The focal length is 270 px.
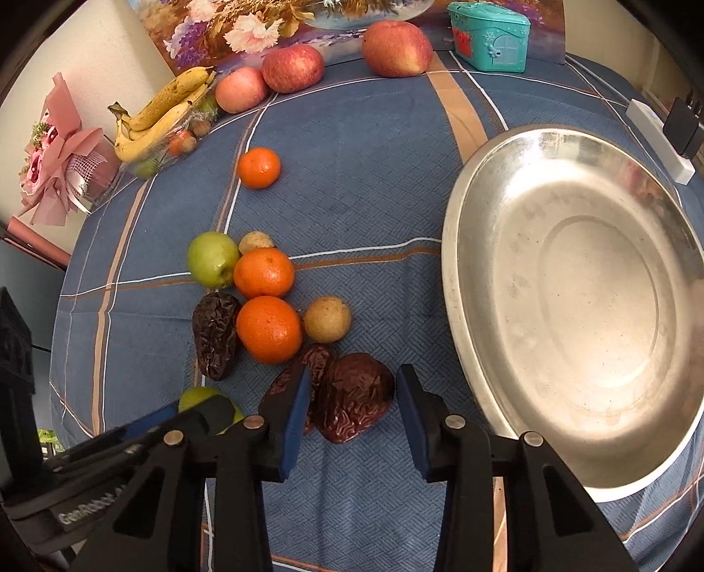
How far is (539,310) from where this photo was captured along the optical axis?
12.1cm

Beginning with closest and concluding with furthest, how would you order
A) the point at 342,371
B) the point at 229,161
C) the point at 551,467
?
the point at 551,467, the point at 342,371, the point at 229,161

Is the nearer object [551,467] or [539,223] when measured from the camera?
[551,467]

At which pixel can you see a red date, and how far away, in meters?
[354, 396], 0.109 meters

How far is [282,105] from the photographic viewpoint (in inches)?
9.38

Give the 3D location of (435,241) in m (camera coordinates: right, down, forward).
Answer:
(0.048, -0.034, 0.145)

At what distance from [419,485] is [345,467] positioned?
0.040m

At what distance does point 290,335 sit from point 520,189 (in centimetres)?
16.3

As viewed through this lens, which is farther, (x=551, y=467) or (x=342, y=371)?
(x=342, y=371)

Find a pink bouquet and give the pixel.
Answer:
(57, 172)

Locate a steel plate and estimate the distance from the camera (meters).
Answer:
[572, 308], 0.115 meters

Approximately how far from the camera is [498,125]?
0.495 feet

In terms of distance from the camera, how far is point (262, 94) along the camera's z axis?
0.829 feet

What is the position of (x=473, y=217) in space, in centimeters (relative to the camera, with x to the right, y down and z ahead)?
(6.3, -4.4, 12.4)

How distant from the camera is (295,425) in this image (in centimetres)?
8.2

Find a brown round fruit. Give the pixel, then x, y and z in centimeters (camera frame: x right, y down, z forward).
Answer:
(328,318), at (-1.1, 0.8, 13.1)

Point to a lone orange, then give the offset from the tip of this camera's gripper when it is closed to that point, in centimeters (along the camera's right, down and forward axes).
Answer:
(258,167), offset (-7.2, -14.0, 5.2)

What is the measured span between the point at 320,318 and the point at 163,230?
0.230 m

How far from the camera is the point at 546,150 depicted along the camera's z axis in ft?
0.401

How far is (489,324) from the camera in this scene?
121 mm

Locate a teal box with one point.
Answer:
[489,34]

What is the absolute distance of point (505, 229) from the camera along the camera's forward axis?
13.7 cm

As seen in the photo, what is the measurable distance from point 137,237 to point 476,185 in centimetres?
35.6
